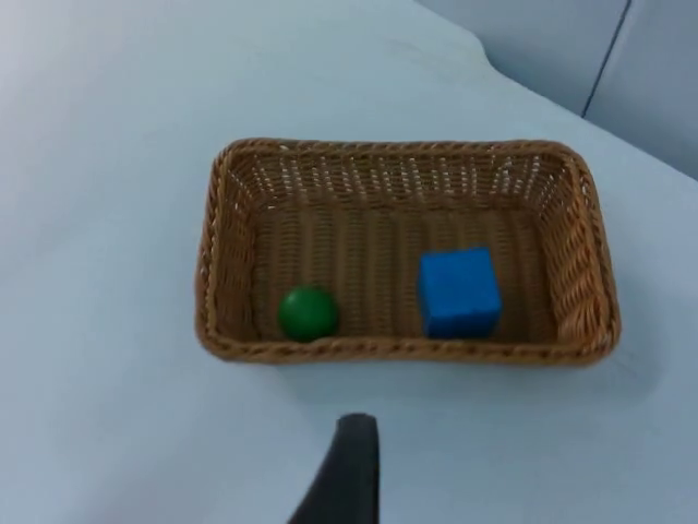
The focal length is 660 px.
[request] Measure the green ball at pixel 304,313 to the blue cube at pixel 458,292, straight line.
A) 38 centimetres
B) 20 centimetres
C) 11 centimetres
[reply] C)
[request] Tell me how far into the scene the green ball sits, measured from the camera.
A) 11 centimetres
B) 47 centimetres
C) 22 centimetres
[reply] B)
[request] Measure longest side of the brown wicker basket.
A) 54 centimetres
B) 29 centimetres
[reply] B)
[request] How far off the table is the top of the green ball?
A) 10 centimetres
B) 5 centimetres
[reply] B)
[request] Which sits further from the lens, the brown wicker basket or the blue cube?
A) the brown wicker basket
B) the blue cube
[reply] A)
